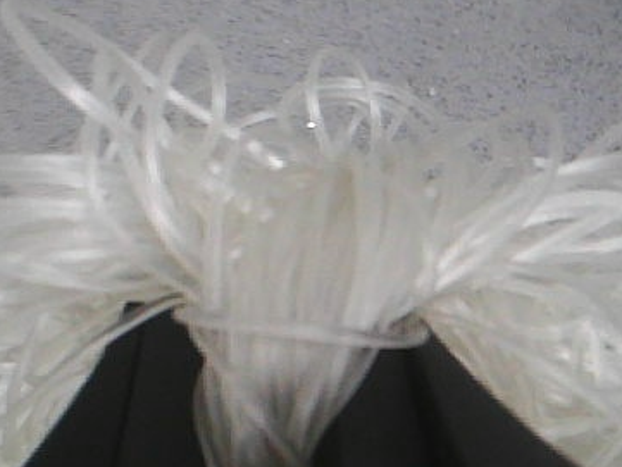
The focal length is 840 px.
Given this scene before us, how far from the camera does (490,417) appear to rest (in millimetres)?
88

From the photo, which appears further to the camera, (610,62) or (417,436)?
(610,62)

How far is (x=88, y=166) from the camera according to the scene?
14.2 centimetres

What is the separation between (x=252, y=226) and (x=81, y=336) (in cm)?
3.3

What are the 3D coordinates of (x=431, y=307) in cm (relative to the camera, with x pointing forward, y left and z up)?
(11.9, -1.7, -1.0)

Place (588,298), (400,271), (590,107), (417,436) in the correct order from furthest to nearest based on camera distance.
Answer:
1. (590,107)
2. (588,298)
3. (400,271)
4. (417,436)

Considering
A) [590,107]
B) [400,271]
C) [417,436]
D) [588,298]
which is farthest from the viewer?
[590,107]

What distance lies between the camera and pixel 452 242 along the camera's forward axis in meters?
0.12

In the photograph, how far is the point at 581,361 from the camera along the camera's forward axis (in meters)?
0.14

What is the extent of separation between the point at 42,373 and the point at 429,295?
6.2cm

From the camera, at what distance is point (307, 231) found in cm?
11.7

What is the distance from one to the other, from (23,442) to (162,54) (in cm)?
28.6

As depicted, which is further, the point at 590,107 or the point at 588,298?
the point at 590,107

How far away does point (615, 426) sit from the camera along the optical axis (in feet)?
0.44

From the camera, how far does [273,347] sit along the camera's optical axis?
0.339 ft

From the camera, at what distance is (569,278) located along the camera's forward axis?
13.6 centimetres

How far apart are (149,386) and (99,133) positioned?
0.250ft

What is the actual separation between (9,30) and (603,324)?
34.4cm

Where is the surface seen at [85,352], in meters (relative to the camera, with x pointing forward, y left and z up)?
(0.127, 0.034, -0.018)

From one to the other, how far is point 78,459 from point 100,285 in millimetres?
53

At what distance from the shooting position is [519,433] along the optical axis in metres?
0.09

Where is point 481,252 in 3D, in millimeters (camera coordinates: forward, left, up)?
(126, -25, -3)

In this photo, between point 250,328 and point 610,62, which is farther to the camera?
point 610,62
